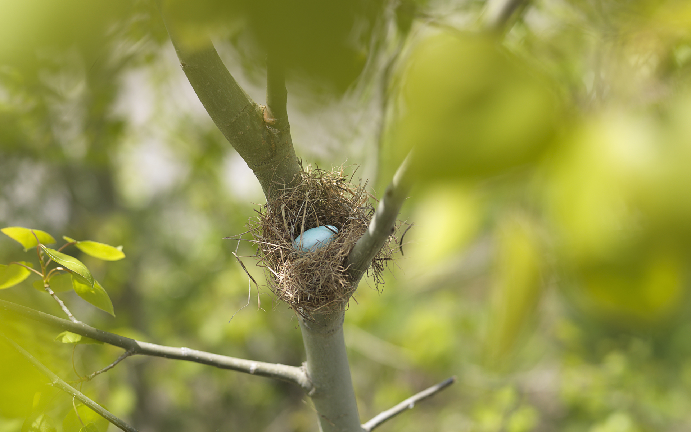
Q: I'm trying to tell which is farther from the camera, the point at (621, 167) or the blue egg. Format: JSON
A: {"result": "blue egg"}
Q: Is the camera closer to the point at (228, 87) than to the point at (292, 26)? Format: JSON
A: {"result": false}
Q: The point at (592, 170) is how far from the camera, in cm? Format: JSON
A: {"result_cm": 7.3}
